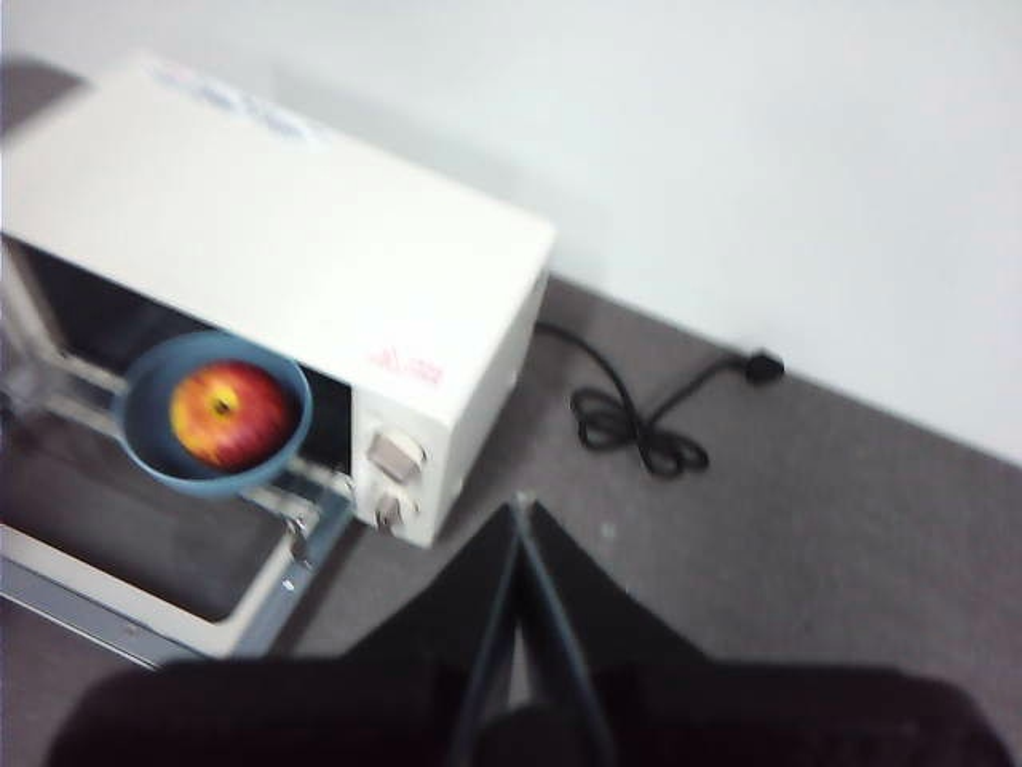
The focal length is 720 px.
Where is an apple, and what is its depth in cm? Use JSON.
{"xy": [225, 413], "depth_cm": 46.8}
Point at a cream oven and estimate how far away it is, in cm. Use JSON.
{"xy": [305, 240], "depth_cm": 47.4}
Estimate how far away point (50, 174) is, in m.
0.464
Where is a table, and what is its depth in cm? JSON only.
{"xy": [831, 529], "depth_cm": 68.6}
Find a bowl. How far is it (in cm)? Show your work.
Position in the image: (152, 440)
Edge pixels: (126, 378), (298, 452)
Size in the image = √((298 − 126)² + (452 − 378)²) = 187 px
True size ≈ 12.5 cm
Distance = focal length × true size ÷ size in the image = 720 × 12.5 ÷ 187 = 48.1 cm
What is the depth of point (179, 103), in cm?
52.8
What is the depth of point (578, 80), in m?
0.631
